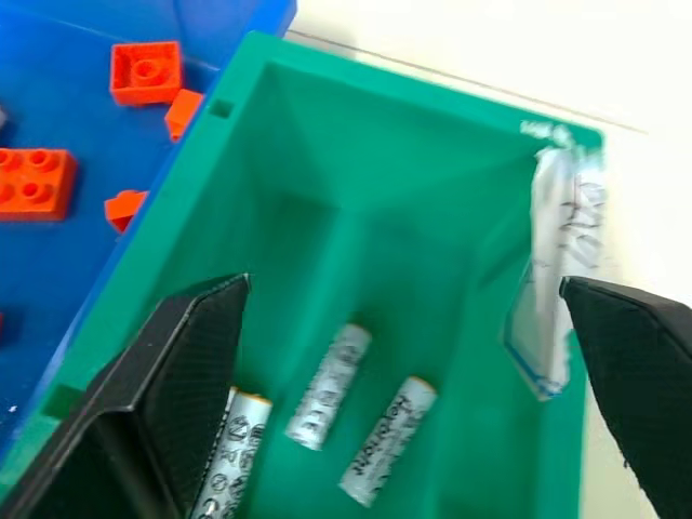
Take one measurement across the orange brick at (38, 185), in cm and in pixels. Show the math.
Physical span ≈ 3.2 cm
Opposite edges: (38, 149), (38, 220)
Apparent span = 220 − 149 = 71 px
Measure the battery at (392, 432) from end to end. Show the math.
Physical span ≈ 5.2 cm
Opposite edges: (352, 497), (426, 381)
Apparent span = √((426 − 352)² + (497 − 381)²) = 138 px
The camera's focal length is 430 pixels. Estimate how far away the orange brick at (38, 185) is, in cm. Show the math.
Depth = focal length × physical span / apparent span = 430 × 3.2 / 71 = 19.4 cm
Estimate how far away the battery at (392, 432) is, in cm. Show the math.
Depth = focal length × physical span / apparent span = 430 × 5.2 / 138 = 16.2 cm
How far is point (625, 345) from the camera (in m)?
0.08
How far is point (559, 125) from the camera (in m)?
0.14
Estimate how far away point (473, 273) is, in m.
0.20
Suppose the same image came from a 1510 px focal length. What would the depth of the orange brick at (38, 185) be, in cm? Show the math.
Depth = focal length × physical span / apparent span = 1510 × 3.2 / 71 = 68.1 cm
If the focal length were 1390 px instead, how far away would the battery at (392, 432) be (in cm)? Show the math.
Depth = focal length × physical span / apparent span = 1390 × 5.2 / 138 = 52.4 cm
